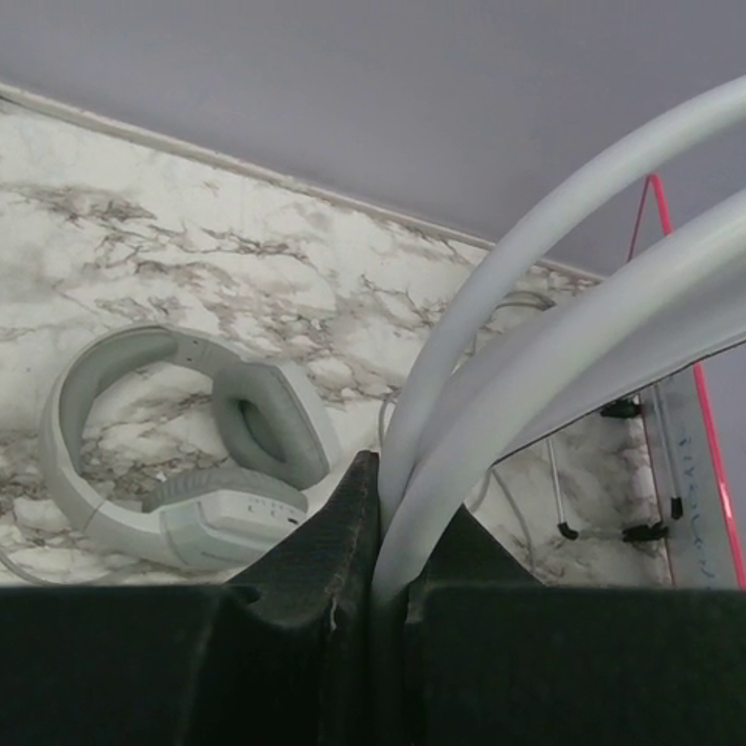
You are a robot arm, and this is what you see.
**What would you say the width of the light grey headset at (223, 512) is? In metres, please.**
Roughly 0.185 metres

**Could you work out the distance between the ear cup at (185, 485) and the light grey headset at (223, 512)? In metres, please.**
Roughly 0.034 metres

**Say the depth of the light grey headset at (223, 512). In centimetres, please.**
Roughly 44.8 centimetres

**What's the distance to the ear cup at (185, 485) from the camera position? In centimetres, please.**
Roughly 45.8 centimetres

